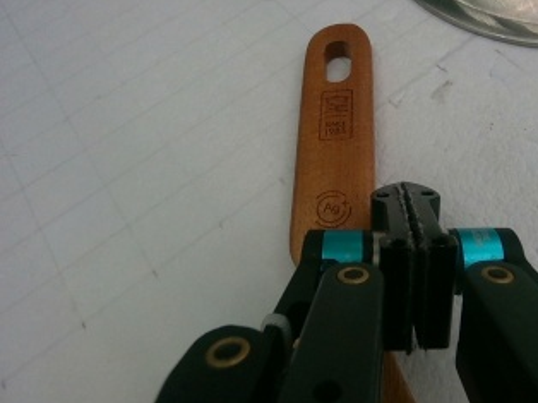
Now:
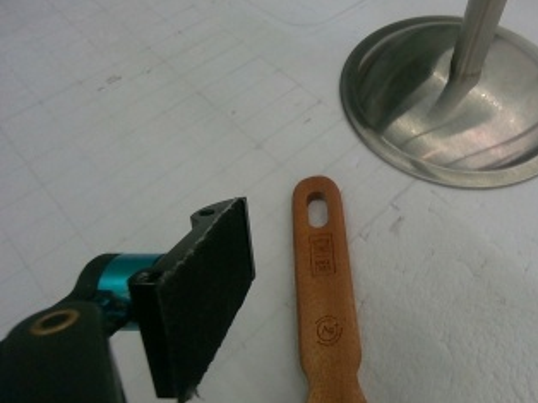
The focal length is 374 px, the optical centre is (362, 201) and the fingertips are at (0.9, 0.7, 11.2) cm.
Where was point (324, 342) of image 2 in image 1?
[325, 223]
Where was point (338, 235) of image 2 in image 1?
[361, 92]
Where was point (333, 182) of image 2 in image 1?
[363, 31]
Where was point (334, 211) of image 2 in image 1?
[360, 64]
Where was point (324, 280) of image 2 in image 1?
[335, 146]
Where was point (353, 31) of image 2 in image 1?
out of view
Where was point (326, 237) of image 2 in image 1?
[344, 94]
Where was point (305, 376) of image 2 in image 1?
[294, 265]
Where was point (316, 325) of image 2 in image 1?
[316, 201]
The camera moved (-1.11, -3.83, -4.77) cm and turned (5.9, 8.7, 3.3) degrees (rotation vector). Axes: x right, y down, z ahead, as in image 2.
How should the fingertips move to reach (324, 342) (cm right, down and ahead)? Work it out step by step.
Same point in image 1: (325, 223)
Lens distortion: small
Without the rotation = (325, 223) rotated by (-5.9, -8.7, -3.3) degrees = (268, 267)
Shift in y = 267 - 342 = -75 px
Pixels from centre = 267 - 201 = 66 px
Depth = (focal length × move down - pixels from centre × move ahead) / shift = (374 × (-3.83) - 66 × (-4.77)) / (-75) = (-1432.42 - (-314.82)) / (-75) = -1117.6 / (-75) = 14.9 cm
Right of the camera = (x - centre x) × depth / focal length = (324 - 362) × 14.9 / 374 = -1.5 cm
Down from the camera = (y - centre y) × depth / focal length = (342 - 201) × 14.9 / 374 = 5.6 cm
From the fingertips = (right, down, depth) - fingertips = (-1.5, 5.6, 14.9) - (0.9, 0.7, 11.2) = (-2.4, 4.9, 3.7) cm
If I closed now, would that point be between the fingertips? no
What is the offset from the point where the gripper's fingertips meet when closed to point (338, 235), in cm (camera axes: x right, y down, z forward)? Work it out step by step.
Same point in image 1: (361, 92)
Lens distortion: small
Without the rotation = (361, 92) rotated by (-5.9, -8.7, -3.3) degrees = (299, 133)
Shift in y = 133 - 235 = -102 px
Pixels from centre = 133 - 201 = -68 px
Depth = (focal length × move down - pixels from centre × move ahead) / shift = (374 × (-3.83) - (-68) × (-4.77)) / (-102) = (-1432.42 - 324.36) / (-102) = -1756.78 / (-102) = 17.2 cm
Right of the camera = (x - centre x) × depth / focal length = (338 - 362) × 17.2 / 374 = -1.1 cm
Down from the camera = (y - centre y) × depth / focal length = (235 - 201) × 17.2 / 374 = 1.6 cm
From the fingertips = (right, down, depth) - fingertips = (-1.1, 1.6, 17.2) - (0.9, 0.7, 11.2) = (-2.0, 0.9, 6.0) cm
If I closed now, would that point be between the fingertips? no
